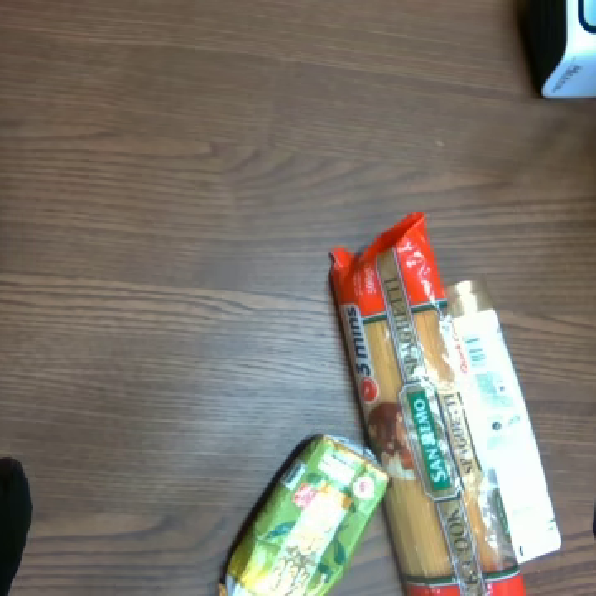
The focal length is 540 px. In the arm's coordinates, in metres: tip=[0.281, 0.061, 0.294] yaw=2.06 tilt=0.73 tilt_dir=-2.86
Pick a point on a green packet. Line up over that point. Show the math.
Green packet: at (292, 555)
Spot straight below the gripper: (222, 450)
Gap right in the image ≈ 0.047 m
Gap up in the image ≈ -0.066 m
Image right, in the arm's axes = (cos(yaw), sin(yaw)) = (cos(2.06), sin(2.06)) = (-0.470, 0.883)
Image up, in the arm's axes = (-sin(yaw), cos(yaw)) = (-0.883, -0.470)
Move = gap right * image right + gap up * image up = 0.047 * (-0.470, 0.883) + (-0.066) * (-0.883, -0.470) = (0.036, 0.073) m
New position = tip + move = (0.281, 0.061) + (0.036, 0.073) = (0.317, 0.134) m
Length of the move = sqrt(0.036^2 + 0.073^2) = 0.081 m
Lined up to begin with (within 0.02 m)? 0.081 >= 0.02, so no
